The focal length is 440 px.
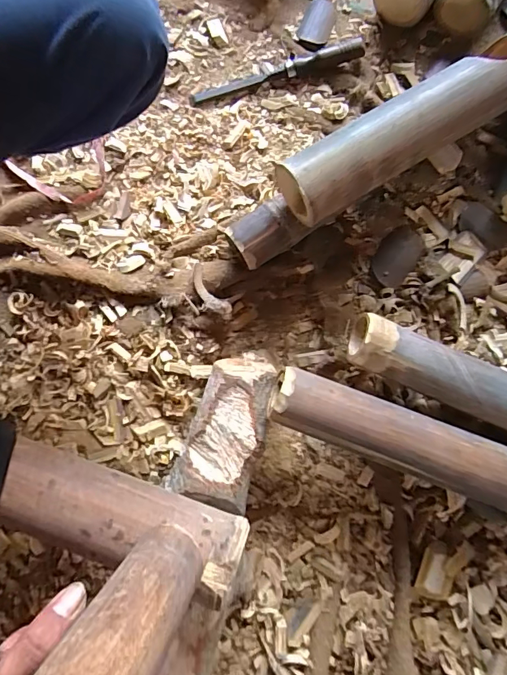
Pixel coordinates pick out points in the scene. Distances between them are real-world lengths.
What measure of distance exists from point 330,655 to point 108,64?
0.589 m

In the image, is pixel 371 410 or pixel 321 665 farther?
pixel 321 665

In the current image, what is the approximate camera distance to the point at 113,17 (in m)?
0.262

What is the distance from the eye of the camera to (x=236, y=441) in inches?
18.49

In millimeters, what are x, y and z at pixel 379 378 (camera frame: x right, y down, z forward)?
(144, 38, 520)

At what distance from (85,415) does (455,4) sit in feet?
2.255

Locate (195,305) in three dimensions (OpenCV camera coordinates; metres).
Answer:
(-0.068, -0.045, 0.510)

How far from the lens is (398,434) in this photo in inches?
17.37

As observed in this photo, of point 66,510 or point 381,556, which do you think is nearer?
point 66,510

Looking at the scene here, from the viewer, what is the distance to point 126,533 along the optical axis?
1.361 feet

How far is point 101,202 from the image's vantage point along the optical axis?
1.737 feet

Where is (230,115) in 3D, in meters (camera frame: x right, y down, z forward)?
(-0.030, -0.297, 0.529)

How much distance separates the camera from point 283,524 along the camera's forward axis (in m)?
0.523

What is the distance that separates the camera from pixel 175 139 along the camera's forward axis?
0.531 metres

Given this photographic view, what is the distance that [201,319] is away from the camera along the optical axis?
0.514 metres

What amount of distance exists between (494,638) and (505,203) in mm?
459

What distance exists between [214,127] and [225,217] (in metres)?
0.128

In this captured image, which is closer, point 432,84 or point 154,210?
point 432,84

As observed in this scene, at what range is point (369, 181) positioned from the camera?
0.424 meters

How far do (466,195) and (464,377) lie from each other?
242 millimetres

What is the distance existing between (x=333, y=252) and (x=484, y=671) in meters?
0.453
